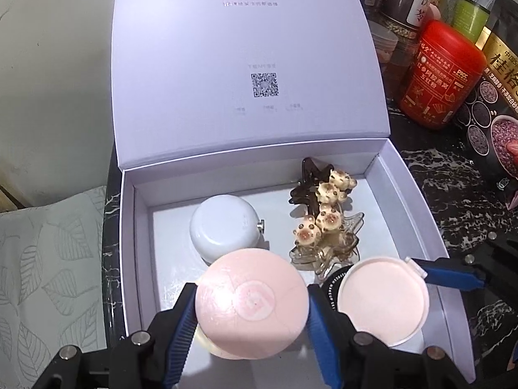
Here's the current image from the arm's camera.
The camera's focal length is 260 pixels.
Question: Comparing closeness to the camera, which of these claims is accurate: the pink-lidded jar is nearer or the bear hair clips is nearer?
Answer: the pink-lidded jar is nearer

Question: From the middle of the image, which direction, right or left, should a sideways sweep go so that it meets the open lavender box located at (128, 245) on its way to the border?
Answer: left

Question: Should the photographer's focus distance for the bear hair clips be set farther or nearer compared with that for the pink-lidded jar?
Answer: farther

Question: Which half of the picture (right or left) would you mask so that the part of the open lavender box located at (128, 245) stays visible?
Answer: right

